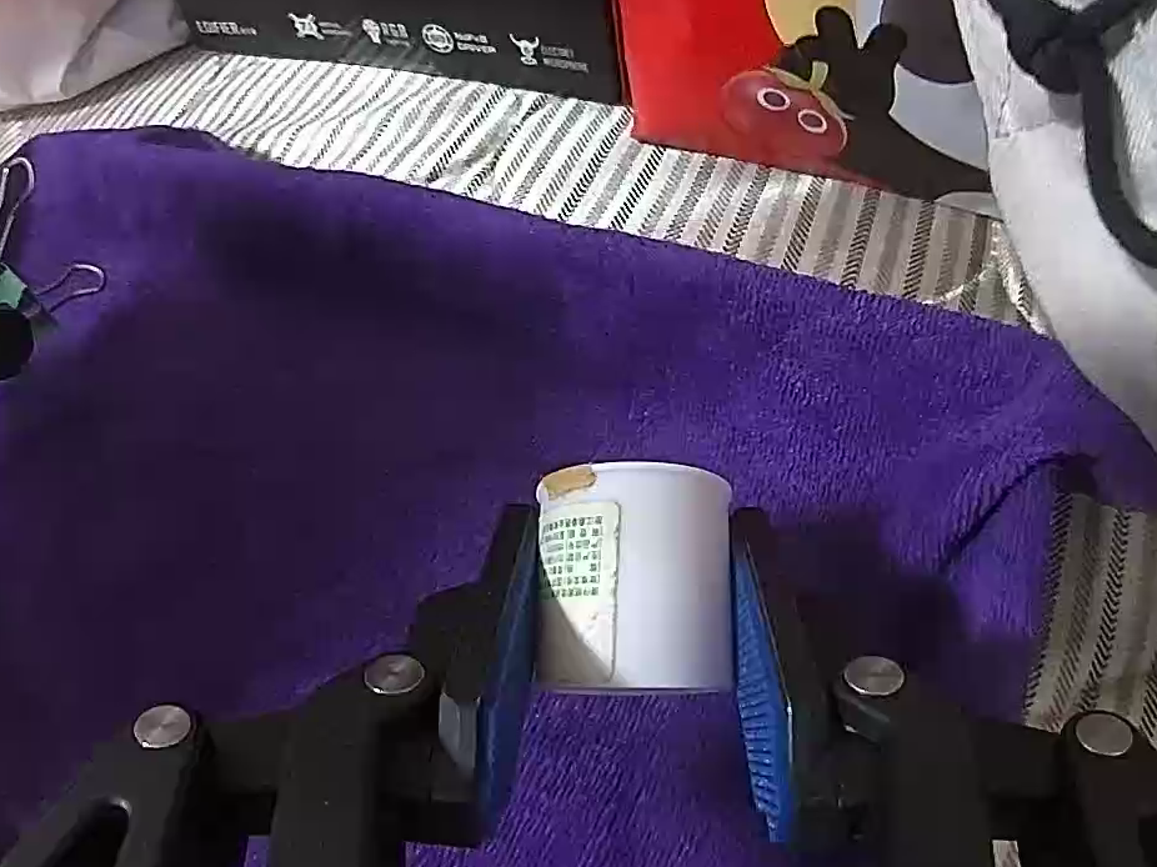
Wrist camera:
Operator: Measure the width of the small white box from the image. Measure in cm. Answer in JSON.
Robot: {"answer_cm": 2.6}
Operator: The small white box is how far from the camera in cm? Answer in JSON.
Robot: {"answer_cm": 9.8}
